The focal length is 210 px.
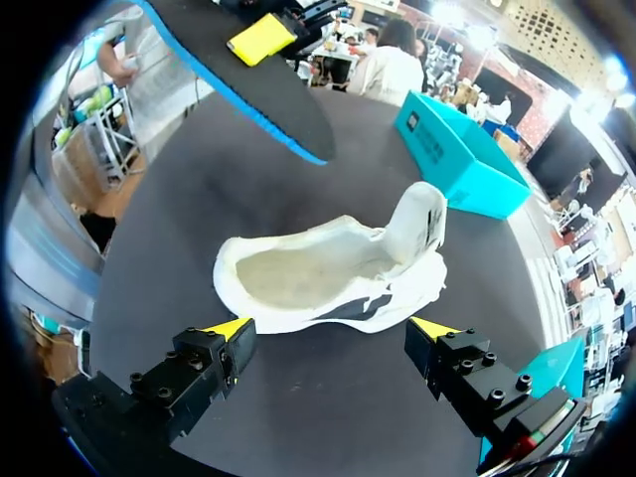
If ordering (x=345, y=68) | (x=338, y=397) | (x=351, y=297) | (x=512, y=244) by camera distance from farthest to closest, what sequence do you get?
(x=345, y=68) → (x=512, y=244) → (x=338, y=397) → (x=351, y=297)

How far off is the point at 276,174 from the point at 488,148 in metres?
0.663

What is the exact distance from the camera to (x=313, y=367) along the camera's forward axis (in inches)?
8.41

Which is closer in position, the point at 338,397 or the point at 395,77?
the point at 338,397

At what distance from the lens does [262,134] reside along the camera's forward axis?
1.354 feet

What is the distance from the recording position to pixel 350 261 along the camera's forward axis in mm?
220

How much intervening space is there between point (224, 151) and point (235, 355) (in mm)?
415

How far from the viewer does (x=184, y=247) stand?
0.249m

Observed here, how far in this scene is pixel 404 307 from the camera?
235mm

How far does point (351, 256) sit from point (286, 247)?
6.7cm

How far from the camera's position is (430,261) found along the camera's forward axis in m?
0.244

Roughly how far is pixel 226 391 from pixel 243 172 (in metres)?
0.358

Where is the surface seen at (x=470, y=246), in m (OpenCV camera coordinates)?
(0.292, 0.005, 0.373)

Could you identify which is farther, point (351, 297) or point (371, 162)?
point (371, 162)

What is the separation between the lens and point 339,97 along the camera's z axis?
62.0cm

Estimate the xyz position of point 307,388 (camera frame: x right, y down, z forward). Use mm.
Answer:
(-28, 165, 199)

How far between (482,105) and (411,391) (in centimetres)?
521.8

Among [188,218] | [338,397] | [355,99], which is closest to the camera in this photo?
[338,397]

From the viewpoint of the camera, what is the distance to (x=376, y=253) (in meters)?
0.215

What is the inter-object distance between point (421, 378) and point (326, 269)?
0.203 metres

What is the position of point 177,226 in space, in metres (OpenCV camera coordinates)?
(-0.241, -0.029, 0.261)

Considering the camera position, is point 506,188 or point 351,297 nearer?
point 351,297

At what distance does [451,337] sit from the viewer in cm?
7.3
